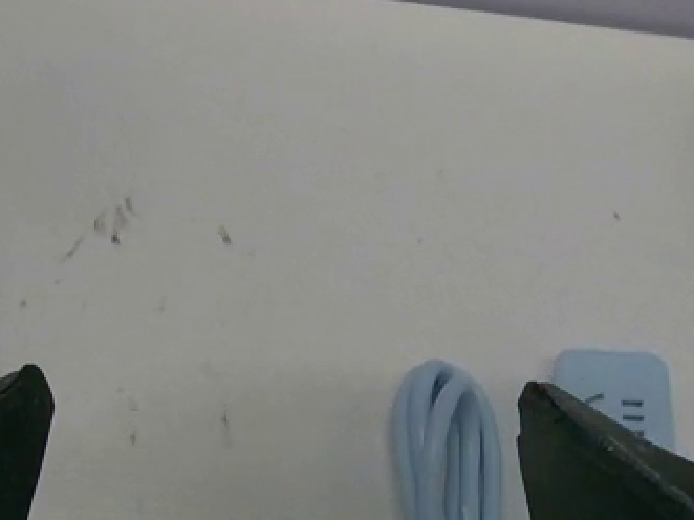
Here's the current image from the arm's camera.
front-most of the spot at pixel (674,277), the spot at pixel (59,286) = The spot at pixel (59,286)
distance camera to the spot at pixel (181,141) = 388mm
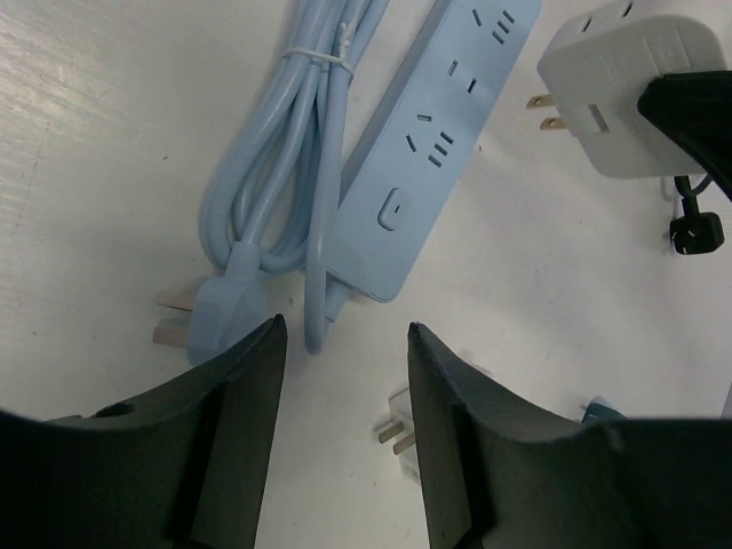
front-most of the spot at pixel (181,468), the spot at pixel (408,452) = The spot at pixel (181,468)
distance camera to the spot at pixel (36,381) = 155mm
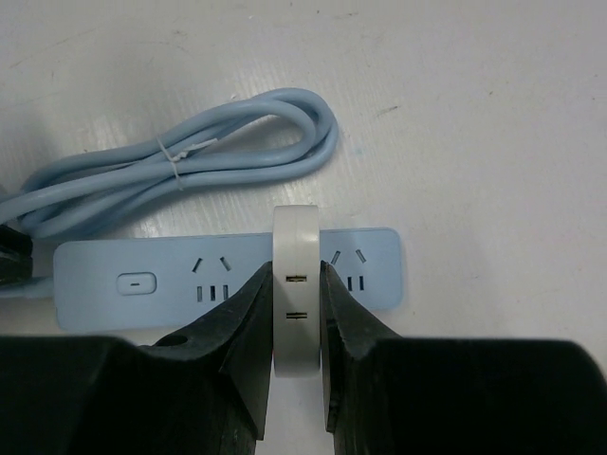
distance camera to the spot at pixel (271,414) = 217mm
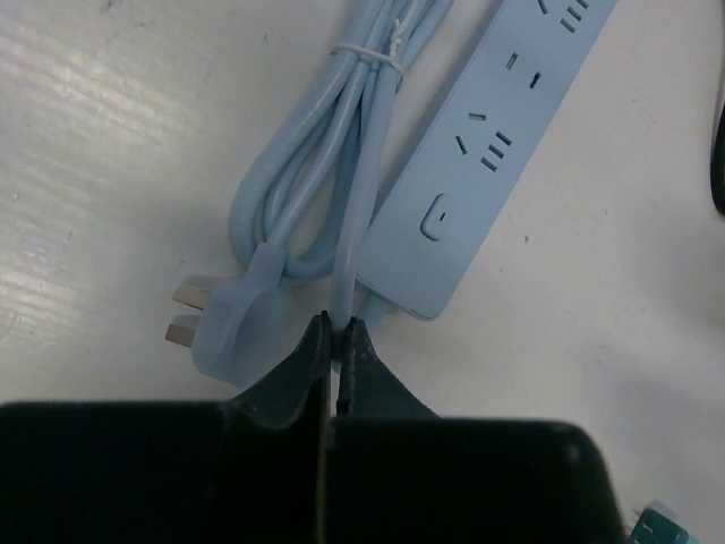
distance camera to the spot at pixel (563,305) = 259mm
